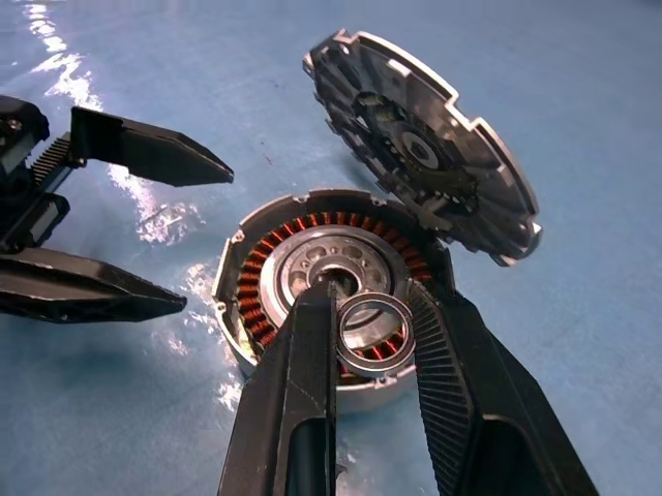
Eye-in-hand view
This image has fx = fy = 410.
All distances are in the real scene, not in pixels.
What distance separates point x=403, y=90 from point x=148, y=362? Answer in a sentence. Taking depth into account, point x=403, y=90 and point x=148, y=362 are 14.9 cm apart.
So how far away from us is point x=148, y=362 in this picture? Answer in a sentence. The z-distance from the camera to point x=148, y=362 is 17.4 cm.
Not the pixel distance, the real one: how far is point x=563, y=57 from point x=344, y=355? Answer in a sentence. Measured point to point, point x=563, y=57 and point x=344, y=355 are 35.5 cm apart.
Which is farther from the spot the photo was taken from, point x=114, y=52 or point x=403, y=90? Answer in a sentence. From the camera's viewpoint, the farther of point x=114, y=52 and point x=403, y=90 is point x=114, y=52.
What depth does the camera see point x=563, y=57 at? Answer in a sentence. From the viewpoint of this photo, point x=563, y=57 is 33.5 cm away.
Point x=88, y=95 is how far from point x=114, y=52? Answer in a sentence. The real-world distance between point x=114, y=52 and point x=88, y=95 is approximately 6.4 cm.
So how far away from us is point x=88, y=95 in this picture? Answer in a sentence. Point x=88, y=95 lies at roughly 29.7 cm from the camera.
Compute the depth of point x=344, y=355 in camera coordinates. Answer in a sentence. The range from the camera to point x=344, y=355 is 9.9 cm.
